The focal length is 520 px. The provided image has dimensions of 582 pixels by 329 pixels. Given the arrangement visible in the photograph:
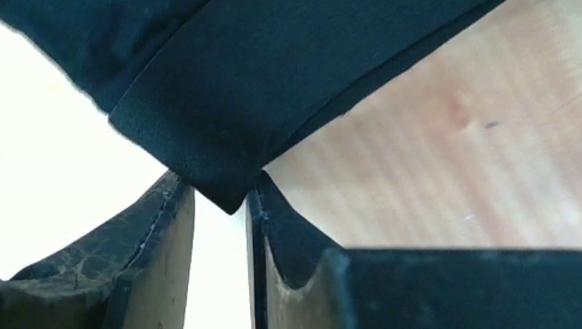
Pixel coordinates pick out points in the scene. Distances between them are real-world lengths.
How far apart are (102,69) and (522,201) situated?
0.398 feet

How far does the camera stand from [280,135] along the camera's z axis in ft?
0.473

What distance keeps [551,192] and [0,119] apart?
167mm

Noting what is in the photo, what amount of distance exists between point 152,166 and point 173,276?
0.168 feet

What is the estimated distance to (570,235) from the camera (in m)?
0.146

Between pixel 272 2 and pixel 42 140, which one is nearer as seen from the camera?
pixel 272 2

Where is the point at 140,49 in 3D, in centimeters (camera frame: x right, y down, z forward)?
(-4.2, -3.2, 13.9)

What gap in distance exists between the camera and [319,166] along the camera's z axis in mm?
150

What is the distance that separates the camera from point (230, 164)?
0.148 m

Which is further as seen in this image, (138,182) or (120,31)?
(138,182)

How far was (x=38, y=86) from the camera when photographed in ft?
0.506

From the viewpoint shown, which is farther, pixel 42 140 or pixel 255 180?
pixel 42 140

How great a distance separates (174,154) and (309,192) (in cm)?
4.1

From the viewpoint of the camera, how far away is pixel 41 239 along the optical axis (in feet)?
0.594

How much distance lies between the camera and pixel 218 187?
0.152 meters

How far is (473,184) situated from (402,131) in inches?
0.94

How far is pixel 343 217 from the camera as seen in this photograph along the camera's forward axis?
0.155 metres

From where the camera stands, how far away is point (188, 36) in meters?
0.135

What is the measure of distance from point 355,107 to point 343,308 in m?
0.109

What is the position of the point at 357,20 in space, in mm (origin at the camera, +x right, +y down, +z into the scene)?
(16, -36, 127)

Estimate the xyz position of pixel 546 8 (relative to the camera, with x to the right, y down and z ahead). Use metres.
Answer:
(0.059, -0.036, 0.122)
